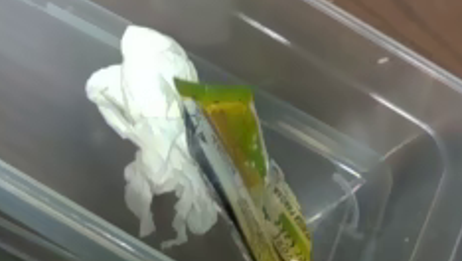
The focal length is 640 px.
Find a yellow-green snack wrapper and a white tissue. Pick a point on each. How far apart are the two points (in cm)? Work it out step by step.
Yellow-green snack wrapper: at (224, 125), depth: about 30.8 cm
White tissue: at (131, 91), depth: about 31.1 cm
Offset across the image: about 4.8 cm
Depth offset = 31.1 - 30.8 = 0.3 cm
Straight-line distance = sqrt(offset across the image^2 + depth offset^2) = sqrt(4.8^2 + 0.3^2) = 4.8 cm
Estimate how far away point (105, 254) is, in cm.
24.3
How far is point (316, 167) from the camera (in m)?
0.356
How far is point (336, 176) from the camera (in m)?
0.356
